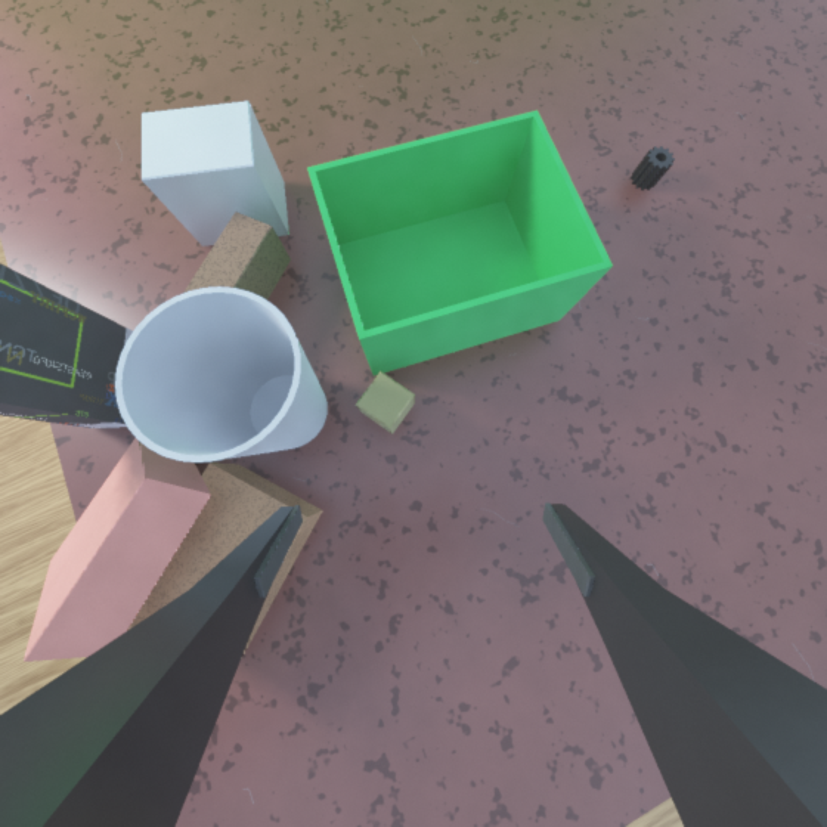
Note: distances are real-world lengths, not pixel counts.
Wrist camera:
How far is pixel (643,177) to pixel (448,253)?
186 mm
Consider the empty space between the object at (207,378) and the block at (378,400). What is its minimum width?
23 mm
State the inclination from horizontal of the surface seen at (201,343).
82 deg
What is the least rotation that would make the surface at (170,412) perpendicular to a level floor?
8 deg
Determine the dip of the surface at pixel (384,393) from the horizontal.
0 deg
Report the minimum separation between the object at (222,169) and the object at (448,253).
39 mm
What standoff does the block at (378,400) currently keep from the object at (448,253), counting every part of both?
8 mm
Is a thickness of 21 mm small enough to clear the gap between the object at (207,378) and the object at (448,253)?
yes
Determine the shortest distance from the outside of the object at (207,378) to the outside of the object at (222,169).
115 mm
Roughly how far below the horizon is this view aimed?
79 deg
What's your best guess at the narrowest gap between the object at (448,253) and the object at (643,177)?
115 mm
